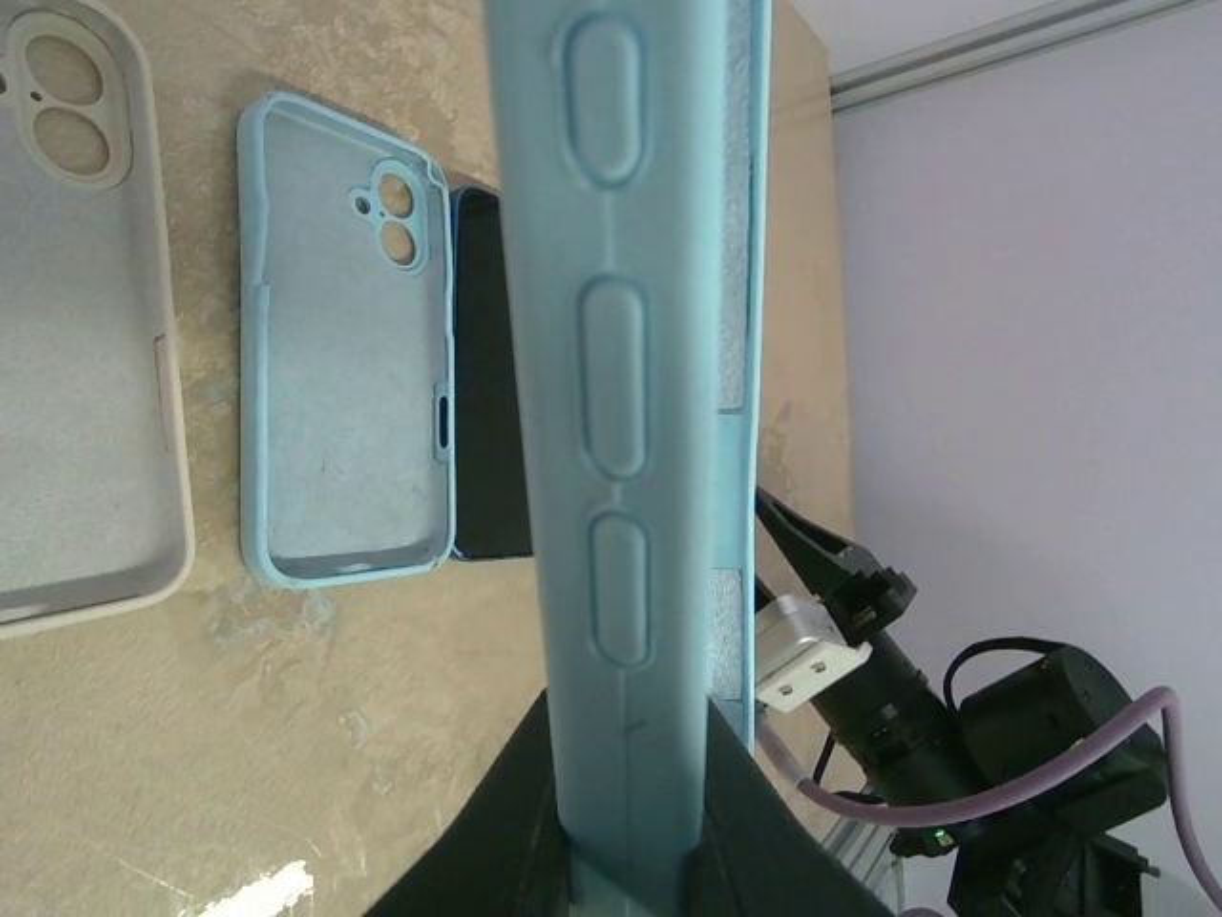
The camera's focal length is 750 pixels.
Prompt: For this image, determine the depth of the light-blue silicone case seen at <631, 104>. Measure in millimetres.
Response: Maybe 40 millimetres.

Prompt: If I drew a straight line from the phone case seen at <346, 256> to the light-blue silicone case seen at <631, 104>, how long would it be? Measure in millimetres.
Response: About 231 millimetres apart.

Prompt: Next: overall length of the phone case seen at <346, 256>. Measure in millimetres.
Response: Roughly 151 millimetres.

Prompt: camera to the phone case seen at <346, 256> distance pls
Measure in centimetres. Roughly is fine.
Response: The phone case seen at <346, 256> sits about 25 centimetres away.

